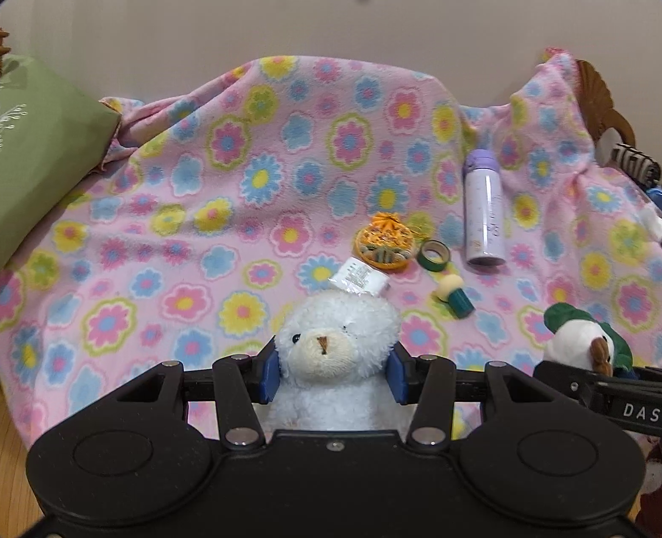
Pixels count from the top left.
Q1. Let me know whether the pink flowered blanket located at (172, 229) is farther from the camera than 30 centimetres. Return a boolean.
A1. true

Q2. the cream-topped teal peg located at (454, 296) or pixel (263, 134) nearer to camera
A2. the cream-topped teal peg located at (454, 296)

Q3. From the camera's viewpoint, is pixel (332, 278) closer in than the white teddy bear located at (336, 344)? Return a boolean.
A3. false

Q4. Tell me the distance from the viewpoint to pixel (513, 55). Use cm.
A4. roughly 39.7 centimetres

